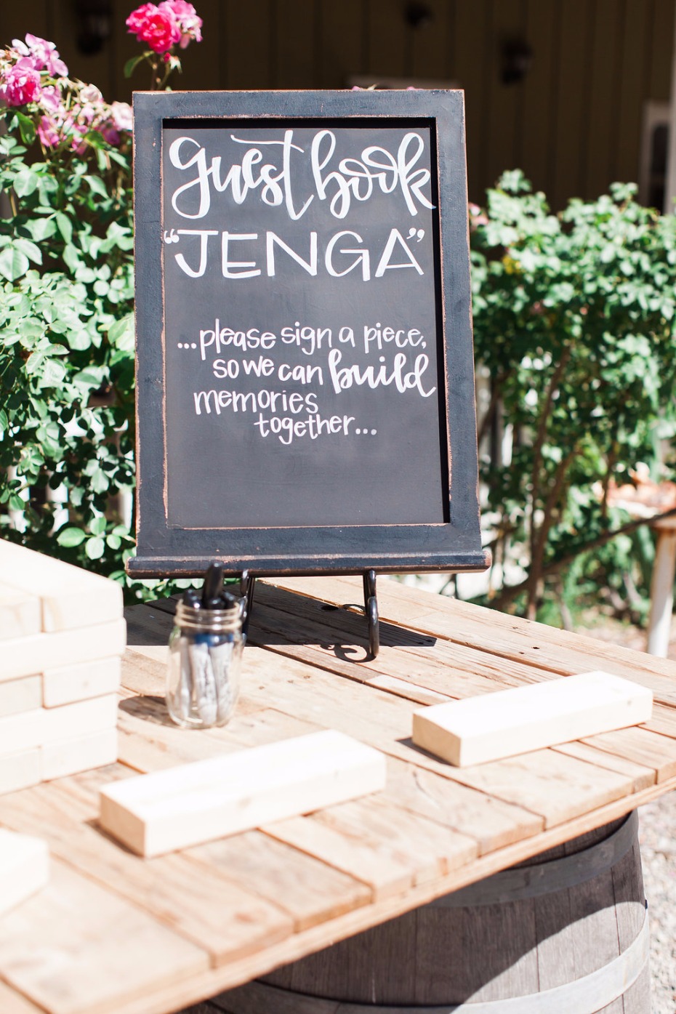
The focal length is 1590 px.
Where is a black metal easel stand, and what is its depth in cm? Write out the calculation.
Position in the image: (367, 606)
Edges: (240, 595), (377, 613)
Size in the image = √((377 − 240)² + (613 − 595)²) = 138 px
Actual size ≈ 16.7 cm
Depth = focal length × actual size / size in the image = 1590 × 16.7 / 138 = 192.4 cm
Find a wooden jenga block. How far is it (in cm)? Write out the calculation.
Position in the image: (239, 791)
Edges: (102, 823), (383, 757)
Size in the image = √((383 − 102)² + (823 − 757)²) = 289 px
Actual size ≈ 26.8 cm
Depth = focal length × actual size / size in the image = 1590 × 26.8 / 289 = 147.4 cm
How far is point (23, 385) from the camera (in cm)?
215.5
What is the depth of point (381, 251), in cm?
199.7
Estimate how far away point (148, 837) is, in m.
1.410
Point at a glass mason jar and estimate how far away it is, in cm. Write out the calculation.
Position in the image: (203, 665)
Edges: (197, 728), (211, 610)
Size in the image = √((211 − 197)² + (728 − 610)²) = 119 px
Actual size ≈ 12.3 cm
Depth = focal length × actual size / size in the image = 1590 × 12.3 / 119 = 164.3 cm
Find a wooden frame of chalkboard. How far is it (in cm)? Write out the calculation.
Position in the image: (305, 334)
Edges: (293, 94), (313, 569)
Size in the image = √((313 − 293)² + (569 − 94)²) = 475 px
Actual size ≈ 59.3 cm
Depth = focal length × actual size / size in the image = 1590 × 59.3 / 475 = 198.5 cm
